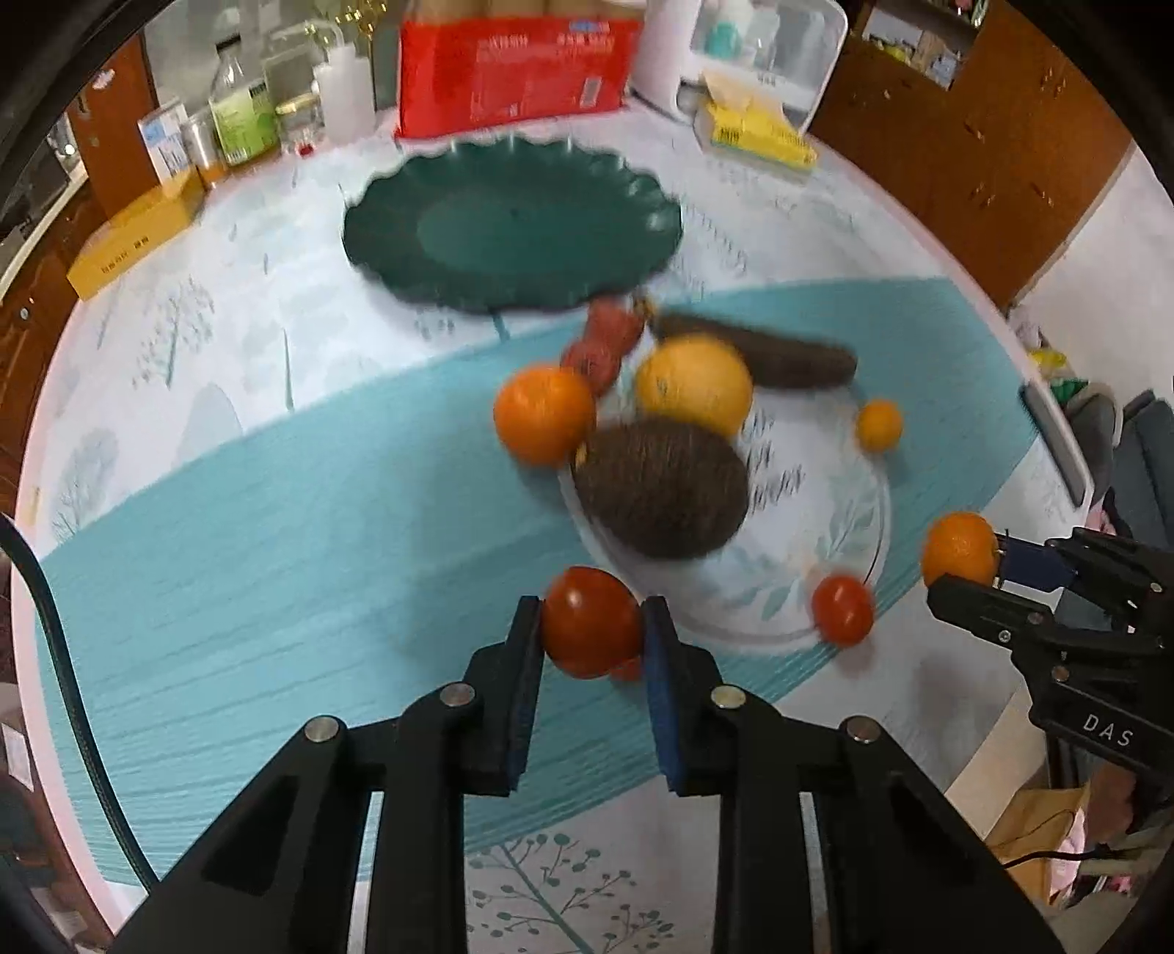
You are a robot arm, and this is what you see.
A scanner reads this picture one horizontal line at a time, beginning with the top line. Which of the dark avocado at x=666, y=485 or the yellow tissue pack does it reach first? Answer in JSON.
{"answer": "the yellow tissue pack"}
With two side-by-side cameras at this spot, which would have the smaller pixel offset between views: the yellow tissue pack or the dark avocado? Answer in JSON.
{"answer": "the yellow tissue pack"}
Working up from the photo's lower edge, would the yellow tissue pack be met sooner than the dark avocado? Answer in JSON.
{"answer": "no"}
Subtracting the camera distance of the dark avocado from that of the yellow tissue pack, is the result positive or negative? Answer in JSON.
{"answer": "positive"}
